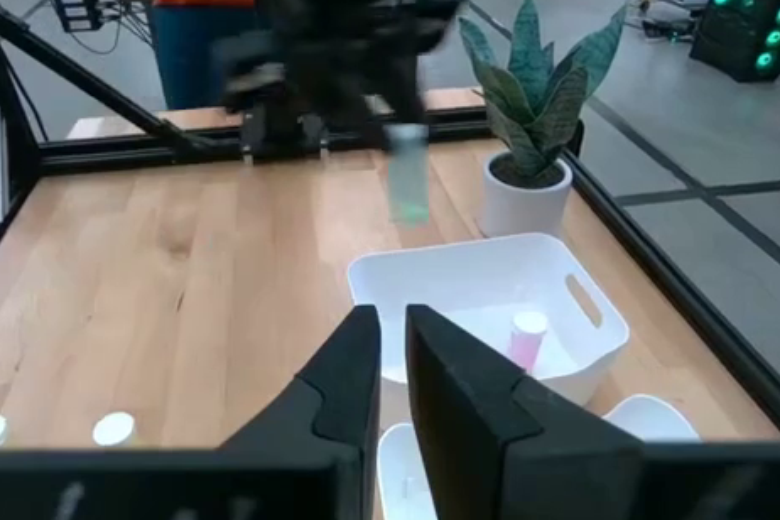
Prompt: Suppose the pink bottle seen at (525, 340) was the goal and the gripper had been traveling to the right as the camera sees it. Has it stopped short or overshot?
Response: stopped short

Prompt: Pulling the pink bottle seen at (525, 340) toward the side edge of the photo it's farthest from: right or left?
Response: left

